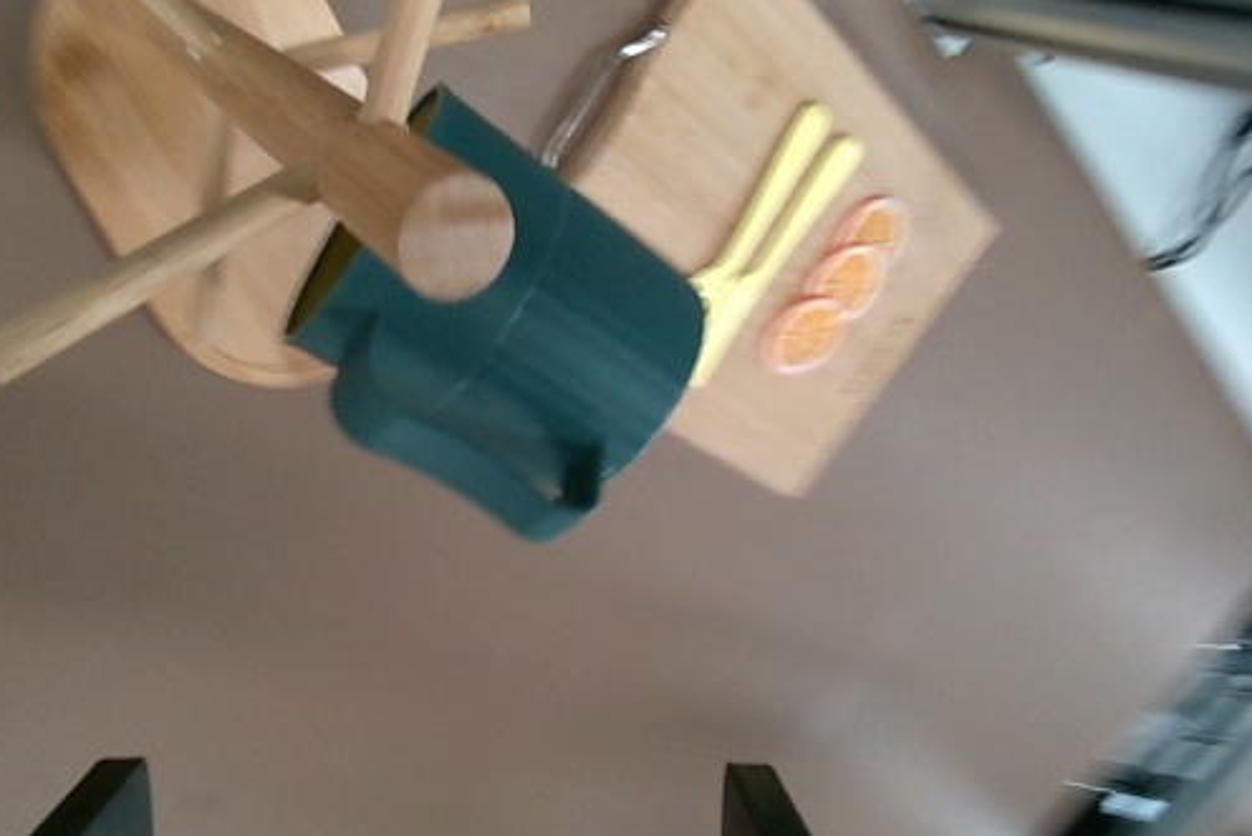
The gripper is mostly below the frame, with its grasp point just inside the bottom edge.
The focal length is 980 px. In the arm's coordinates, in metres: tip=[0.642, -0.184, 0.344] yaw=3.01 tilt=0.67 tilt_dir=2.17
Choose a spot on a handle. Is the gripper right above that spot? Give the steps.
Handle: at (374, 415)
Going straight down, the gripper lands at: (97, 224)
Offset right in the image ≈ 0.030 m
Offset up in the image ≈ 0.021 m (measured in the arm's xy plane; from this camera angle, the point appears below the landing spot)
Image right, in the arm's axes = (cos(yaw), sin(yaw)) = (cos(3.01), sin(3.01)) = (-0.991, 0.131)
Image up, in the arm's axes = (-sin(yaw), cos(yaw)) = (-0.131, -0.991)
Move = offset right · image right + offset up · image up = 0.030 · (-0.991, 0.131) + 0.021 · (-0.131, -0.991) = (-0.032, -0.017) m
Target = tip + move = (0.642, -0.184) + (-0.032, -0.017) = (0.610, -0.201) m
Length of the move = √((-0.032)² + (-0.017)²) = 0.036 m
Lined up (within 0.02 m)? 0.036 ≥ 0.02, so no
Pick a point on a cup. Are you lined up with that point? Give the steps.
Cup: at (521, 390)
Going straight down, the gripper lands at: (97, 224)
Offset right in the image ≈ 0.065 m
Offset up in the image ≈ 0.024 m (measured in the arm's xy plane; from this camera angle, the point appears below the landing spot)
Image right, in the arm's axes = (cos(yaw), sin(yaw)) = (cos(3.01), sin(3.01)) = (-0.991, 0.131)
Image up, in the arm's axes = (-sin(yaw), cos(yaw)) = (-0.131, -0.991)
Move = offset right · image right + offset up · image up = 0.065 · (-0.991, 0.131) + 0.024 · (-0.131, -0.991) = (-0.068, -0.015) m
Target = tip + move = (0.642, -0.184) + (-0.068, -0.015) = (0.574, -0.199) m
Length of the move = √((-0.068)² + (-0.015)²) = 0.070 m
Lined up (within 0.02 m)? 0.070 ≥ 0.02, so no
